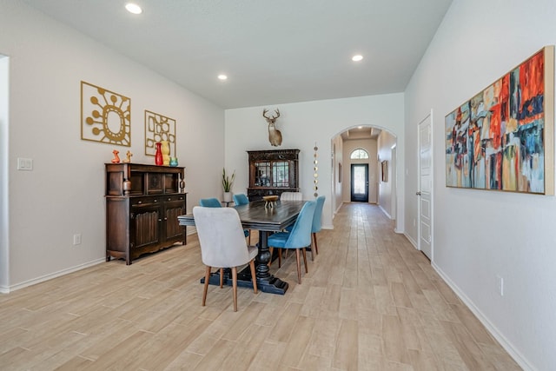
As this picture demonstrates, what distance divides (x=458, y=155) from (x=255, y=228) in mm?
2030

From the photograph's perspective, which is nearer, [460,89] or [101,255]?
[460,89]

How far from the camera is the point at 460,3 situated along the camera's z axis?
2.47m

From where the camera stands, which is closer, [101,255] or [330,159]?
[101,255]

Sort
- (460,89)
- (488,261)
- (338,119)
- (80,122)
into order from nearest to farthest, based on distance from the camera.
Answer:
(488,261)
(460,89)
(80,122)
(338,119)

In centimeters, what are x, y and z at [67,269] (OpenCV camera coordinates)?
(-250, 100, 311)

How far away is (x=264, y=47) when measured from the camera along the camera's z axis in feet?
11.8

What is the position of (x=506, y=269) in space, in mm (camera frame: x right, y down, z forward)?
(1526, 564, 1753)

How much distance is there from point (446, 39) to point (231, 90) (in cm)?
372

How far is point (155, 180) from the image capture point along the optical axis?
13.2 feet

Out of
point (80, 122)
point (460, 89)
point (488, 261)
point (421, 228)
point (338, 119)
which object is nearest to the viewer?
point (488, 261)

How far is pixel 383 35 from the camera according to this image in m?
3.28

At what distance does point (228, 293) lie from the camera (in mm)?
2582

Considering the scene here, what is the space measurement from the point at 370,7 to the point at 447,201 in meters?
2.22

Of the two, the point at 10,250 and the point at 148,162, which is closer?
the point at 10,250

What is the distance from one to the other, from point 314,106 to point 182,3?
380cm

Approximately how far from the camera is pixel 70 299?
2.45 metres

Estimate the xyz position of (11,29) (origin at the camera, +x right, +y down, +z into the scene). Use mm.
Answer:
(-2644, -1553, 2602)

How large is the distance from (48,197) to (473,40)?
177 inches

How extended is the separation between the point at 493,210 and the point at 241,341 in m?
2.03

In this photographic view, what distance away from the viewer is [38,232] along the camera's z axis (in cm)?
284

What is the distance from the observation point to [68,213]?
3.13m

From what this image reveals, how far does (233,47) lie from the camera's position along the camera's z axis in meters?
3.59
